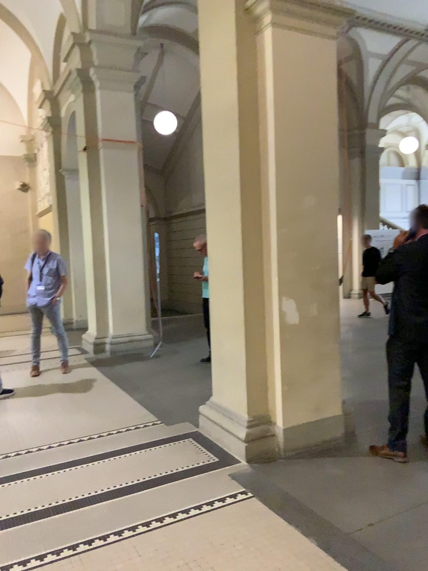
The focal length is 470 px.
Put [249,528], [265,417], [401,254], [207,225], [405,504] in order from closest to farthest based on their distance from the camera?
1. [249,528]
2. [405,504]
3. [401,254]
4. [265,417]
5. [207,225]

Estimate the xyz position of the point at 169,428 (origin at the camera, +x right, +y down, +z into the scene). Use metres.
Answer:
(-0.39, 1.22, 4.03)

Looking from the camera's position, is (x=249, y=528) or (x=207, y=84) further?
(x=207, y=84)

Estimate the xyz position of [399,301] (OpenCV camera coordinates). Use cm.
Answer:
(128, 12, 331)

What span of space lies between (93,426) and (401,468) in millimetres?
2477

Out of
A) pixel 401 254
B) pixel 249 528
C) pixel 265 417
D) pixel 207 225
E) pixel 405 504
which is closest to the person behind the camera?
pixel 249 528

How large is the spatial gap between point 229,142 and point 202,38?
94 centimetres

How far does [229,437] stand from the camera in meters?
3.61

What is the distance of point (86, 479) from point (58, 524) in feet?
1.69

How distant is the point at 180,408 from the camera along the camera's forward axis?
452 cm

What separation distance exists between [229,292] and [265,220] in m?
0.59

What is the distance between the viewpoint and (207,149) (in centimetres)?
371

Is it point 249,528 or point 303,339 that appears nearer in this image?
point 249,528

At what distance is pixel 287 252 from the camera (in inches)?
134

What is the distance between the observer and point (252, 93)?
131 inches

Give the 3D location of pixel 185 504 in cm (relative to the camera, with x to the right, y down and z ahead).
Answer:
(-18, 130, 280)

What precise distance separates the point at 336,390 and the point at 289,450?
598mm

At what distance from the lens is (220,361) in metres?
3.72

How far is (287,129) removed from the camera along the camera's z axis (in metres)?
3.34

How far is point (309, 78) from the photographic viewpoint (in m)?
3.39

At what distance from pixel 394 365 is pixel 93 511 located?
220cm

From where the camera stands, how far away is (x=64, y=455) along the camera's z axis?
140 inches

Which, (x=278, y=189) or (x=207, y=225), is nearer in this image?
(x=278, y=189)
